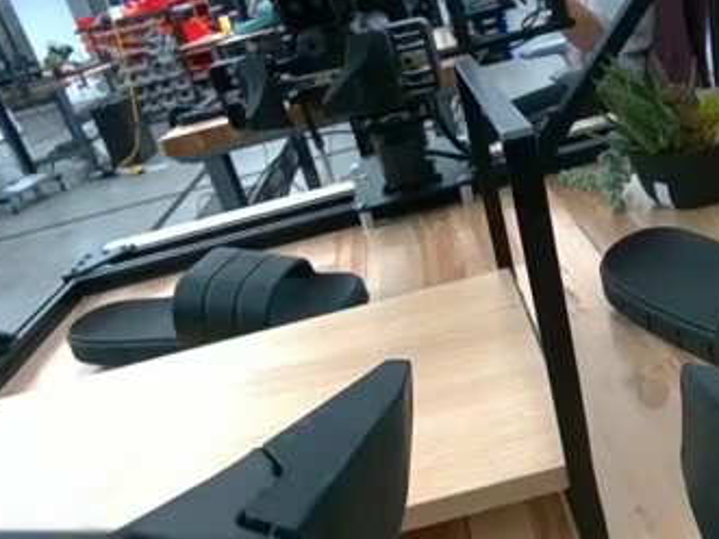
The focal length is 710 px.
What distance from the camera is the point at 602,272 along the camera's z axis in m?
0.451

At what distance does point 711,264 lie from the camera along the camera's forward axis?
1.341ft

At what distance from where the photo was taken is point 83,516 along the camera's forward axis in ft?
1.150

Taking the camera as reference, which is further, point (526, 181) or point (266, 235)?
point (266, 235)

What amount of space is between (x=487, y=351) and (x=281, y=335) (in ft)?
0.502

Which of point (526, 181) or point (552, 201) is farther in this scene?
point (552, 201)

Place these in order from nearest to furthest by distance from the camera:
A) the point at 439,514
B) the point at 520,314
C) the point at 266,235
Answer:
the point at 439,514 < the point at 520,314 < the point at 266,235

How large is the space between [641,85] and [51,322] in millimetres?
595

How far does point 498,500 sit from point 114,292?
1.975 ft

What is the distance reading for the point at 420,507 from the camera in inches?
11.41

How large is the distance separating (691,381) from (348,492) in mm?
51

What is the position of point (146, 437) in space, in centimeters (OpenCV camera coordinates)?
(-11.1, 9.0, 40.2)

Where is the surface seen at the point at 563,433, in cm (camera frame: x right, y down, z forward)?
(8.1, 6.6, 27.1)

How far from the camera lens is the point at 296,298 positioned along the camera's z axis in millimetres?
540

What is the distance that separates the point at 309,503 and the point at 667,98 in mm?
545

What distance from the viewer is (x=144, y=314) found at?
62.6 centimetres

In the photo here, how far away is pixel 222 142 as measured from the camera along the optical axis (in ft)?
6.083

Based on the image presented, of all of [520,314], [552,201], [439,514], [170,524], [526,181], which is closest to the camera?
[170,524]

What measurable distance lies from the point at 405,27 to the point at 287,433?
0.469 meters

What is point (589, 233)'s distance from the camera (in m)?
0.576

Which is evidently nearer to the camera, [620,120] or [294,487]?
[294,487]

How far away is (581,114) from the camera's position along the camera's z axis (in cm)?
71.8

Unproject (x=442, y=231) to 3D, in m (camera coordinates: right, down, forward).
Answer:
(0.082, -0.037, 0.684)
